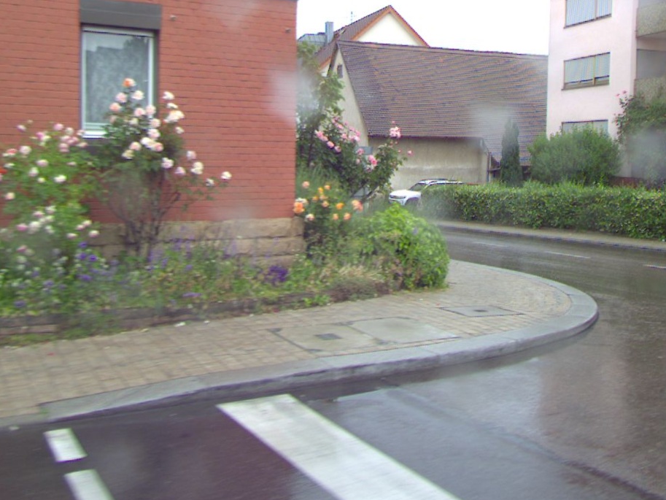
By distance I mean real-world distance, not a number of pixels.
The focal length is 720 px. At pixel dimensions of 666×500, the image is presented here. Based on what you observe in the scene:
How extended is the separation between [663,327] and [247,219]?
15.6 meters

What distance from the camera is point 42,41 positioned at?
7.40 m

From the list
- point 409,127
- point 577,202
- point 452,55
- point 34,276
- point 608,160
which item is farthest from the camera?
point 452,55

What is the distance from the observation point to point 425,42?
43.6 meters

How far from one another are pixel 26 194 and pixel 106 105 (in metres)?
1.23

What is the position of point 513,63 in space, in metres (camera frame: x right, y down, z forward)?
(11.39, -11.32, 44.97)

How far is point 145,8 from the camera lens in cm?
788

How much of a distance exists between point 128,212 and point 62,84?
1.66 m

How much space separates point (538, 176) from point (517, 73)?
16739 millimetres

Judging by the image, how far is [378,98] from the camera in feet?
130

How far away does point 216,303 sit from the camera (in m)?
7.07

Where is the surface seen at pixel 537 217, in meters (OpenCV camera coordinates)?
(7.35, -1.13, 26.10)

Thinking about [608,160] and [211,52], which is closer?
[211,52]

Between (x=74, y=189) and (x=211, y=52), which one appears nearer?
(x=74, y=189)

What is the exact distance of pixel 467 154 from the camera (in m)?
41.0

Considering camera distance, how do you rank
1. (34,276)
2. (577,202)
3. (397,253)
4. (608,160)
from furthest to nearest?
1. (608,160)
2. (577,202)
3. (397,253)
4. (34,276)

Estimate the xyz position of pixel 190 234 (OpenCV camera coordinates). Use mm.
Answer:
(-1599, -168, 8014)

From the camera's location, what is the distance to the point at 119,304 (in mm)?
6572

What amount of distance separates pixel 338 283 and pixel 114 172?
2713 millimetres

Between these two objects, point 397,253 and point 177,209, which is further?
point 397,253

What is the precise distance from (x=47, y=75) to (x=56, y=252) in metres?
1.91

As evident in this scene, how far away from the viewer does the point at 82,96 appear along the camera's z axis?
8016mm

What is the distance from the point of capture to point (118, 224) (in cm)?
790
